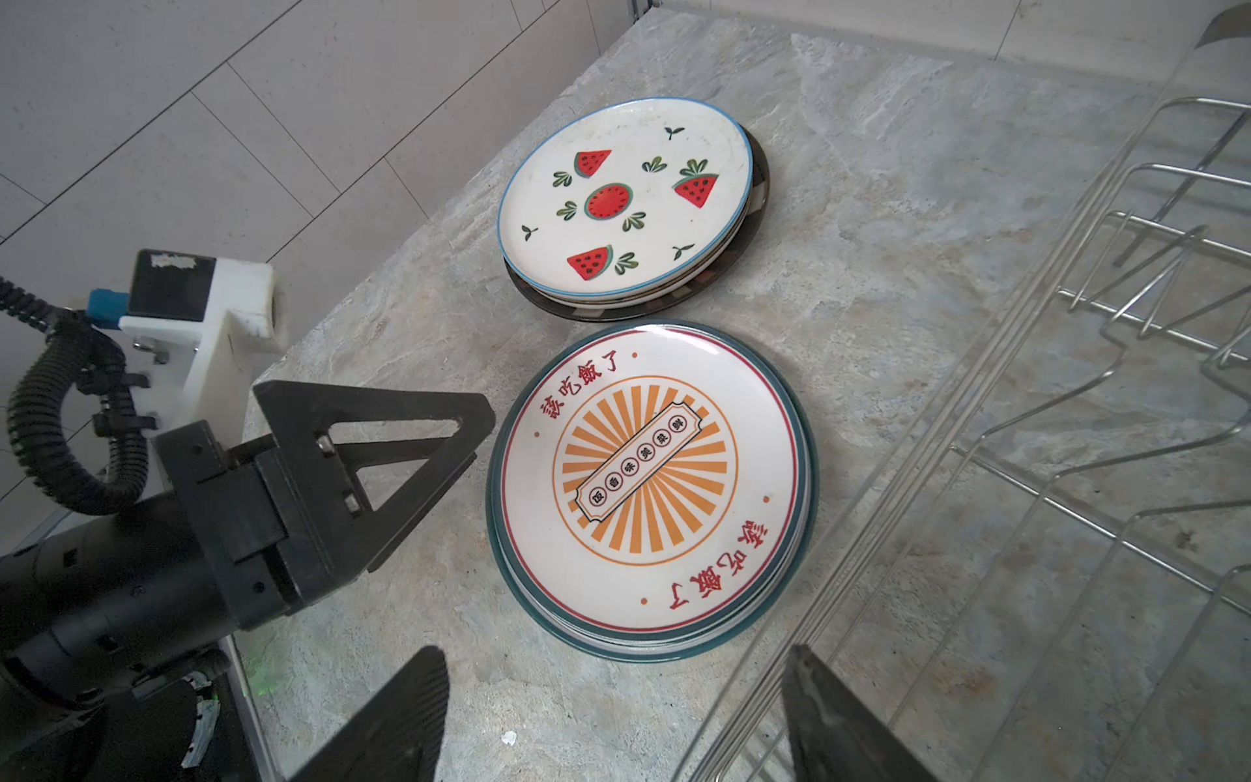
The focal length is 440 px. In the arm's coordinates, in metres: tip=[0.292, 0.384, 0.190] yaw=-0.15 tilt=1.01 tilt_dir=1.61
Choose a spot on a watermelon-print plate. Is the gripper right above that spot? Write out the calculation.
Watermelon-print plate: pixel (623, 202)
Spot straight below the gripper: (687, 682)
Error right in the image ≈ -0.014 m
Error up in the image ≈ 0.320 m
Image right, in the arm's axes = (cos(yaw), sin(yaw)) = (cos(-0.15), sin(-0.15)) = (0.989, -0.149)
Image up, in the arm's axes = (-sin(yaw), cos(yaw)) = (0.149, 0.989)
Move = error right × image right + error up × image up = -0.014 × (0.989, -0.149) + 0.320 × (0.149, 0.989) = (0.034, 0.319) m
Target = tip + move = (0.292, 0.384) + (0.034, 0.319) = (0.326, 0.703) m
Distance to move = √(0.034² + 0.319²) = 0.321 m
Lined up (within 0.02 m)? 0.321 ≥ 0.02, so no
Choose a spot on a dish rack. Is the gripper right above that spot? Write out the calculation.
Dish rack: pixel (1027, 609)
Spot straight below the gripper: (687, 682)
Error right in the image ≈ 0.167 m
Error up in the image ≈ 0.027 m
Image right, in the arm's axes = (cos(yaw), sin(yaw)) = (cos(-0.15), sin(-0.15)) = (0.989, -0.149)
Image up, in the arm's axes = (-sin(yaw), cos(yaw)) = (0.149, 0.989)
Move = error right × image right + error up × image up = 0.167 × (0.989, -0.149) + 0.027 × (0.149, 0.989) = (0.169, 0.002) m
Target = tip + move = (0.292, 0.384) + (0.169, 0.002) = (0.461, 0.386) m
Distance to move = √(0.169² + 0.002²) = 0.169 m
Lined up (within 0.02 m)? 0.169 ≥ 0.02, so no
